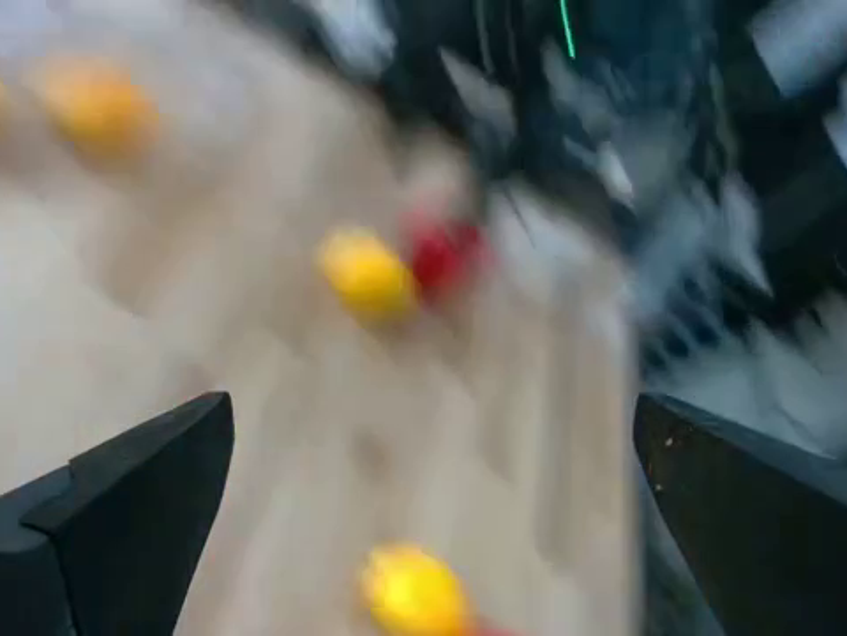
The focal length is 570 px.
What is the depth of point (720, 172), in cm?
61.9
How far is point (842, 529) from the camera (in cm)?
6.4
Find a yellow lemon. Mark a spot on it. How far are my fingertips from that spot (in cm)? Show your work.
Where the fingertips would meet: pixel (441, 422), depth ≈ 11.0 cm
Yellow lemon: pixel (367, 272), depth ≈ 46.6 cm
Ahead = object depth − fingertip depth = 46.6 − 11.0 = 35.6 cm
Right of the fingertips ≈ -2.7 cm
Down from the fingertips ≈ -5.9 cm
Total distance = √(ahead² + right² + down²) = √(35.6² + (-2.7)² + (-5.9)²) = 36.2 cm
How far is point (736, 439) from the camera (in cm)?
8.3
